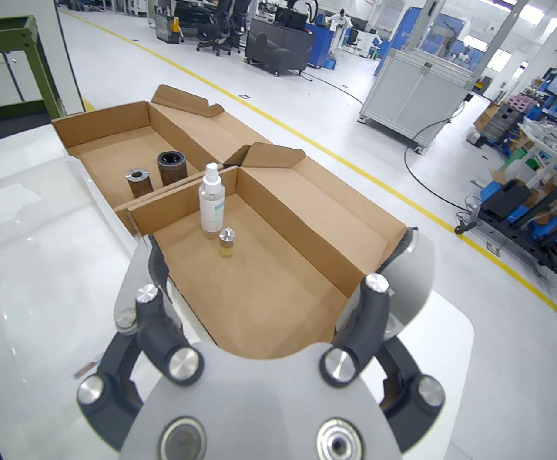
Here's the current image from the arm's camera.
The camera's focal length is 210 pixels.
Question: Please determine whether the spot at pixel <460, 369> is closer to the camera than the spot at pixel <271, 378>.
Answer: no

Question: Is the distance from the camera to the spot at pixel <344, 219> greater than the distance to the spot at pixel <254, 68>?
Answer: no

Question: What's the distance to the spot at pixel <359, 241> from the camera position (m)?
Answer: 0.399 m

Question: Do you think the spot at pixel <427, 195> or the spot at pixel <328, 119> is closer to the camera?
Answer: the spot at pixel <427, 195>

